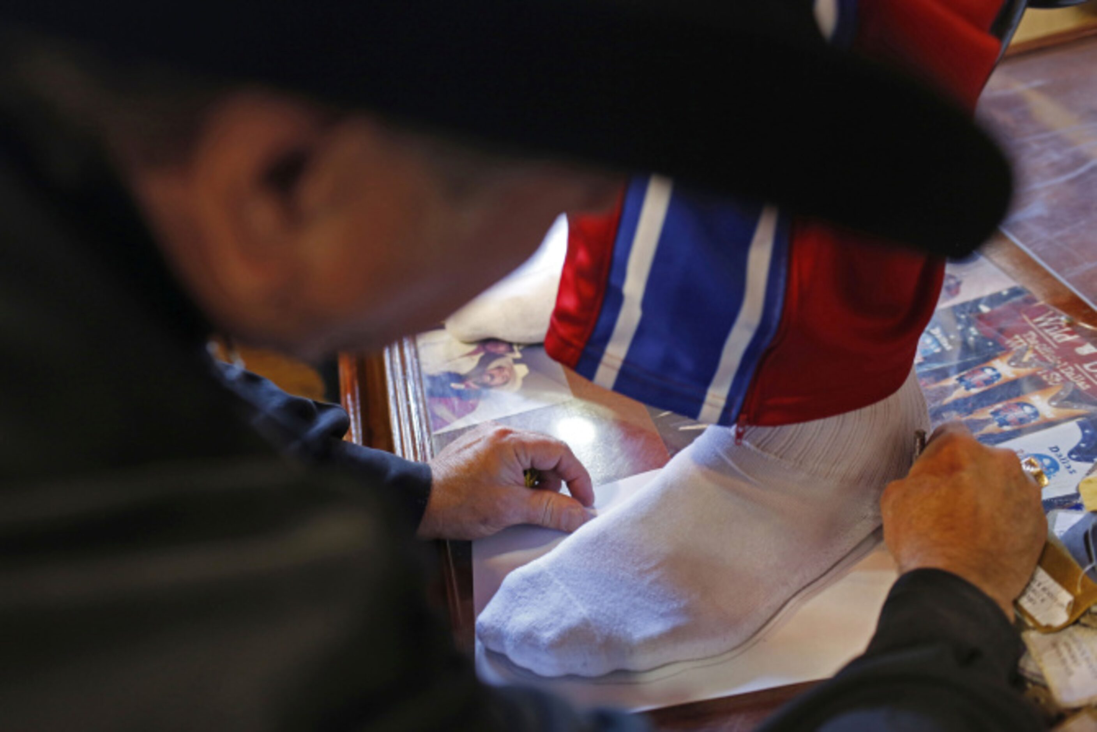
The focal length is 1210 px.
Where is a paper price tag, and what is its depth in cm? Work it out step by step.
Location: (1046, 600)
Edges: (1031, 579), (1062, 625)
Size in pixels = sqrt((1062 - 1031)^2 + (625 - 579)^2) = 55 px
Real size ≈ 3.5 cm
Distance from the camera = focal length * real size / size in pixels = 1210 * 3.5 / 55 = 77.0 cm
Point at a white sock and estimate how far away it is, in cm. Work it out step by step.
Location: (707, 545)
Edges: (506, 654), (927, 424)
Size in pixels = sqrt((927 - 506)^2 + (654 - 424)^2) = 480 px
Real size ≈ 33.5 cm
Distance from the camera = focal length * real size / size in pixels = 1210 * 33.5 / 480 = 84.4 cm
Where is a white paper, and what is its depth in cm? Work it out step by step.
Location: (733, 672)
Edges: (476, 612), (871, 632)
Size in pixels = sqrt((871 - 476)^2 + (632 - 612)^2) = 396 px
Real size ≈ 26.4 cm
Distance from the camera = focal length * real size / size in pixels = 1210 * 26.4 / 396 = 80.7 cm
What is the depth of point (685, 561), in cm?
83.4
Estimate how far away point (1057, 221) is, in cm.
108.5
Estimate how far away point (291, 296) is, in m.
0.495
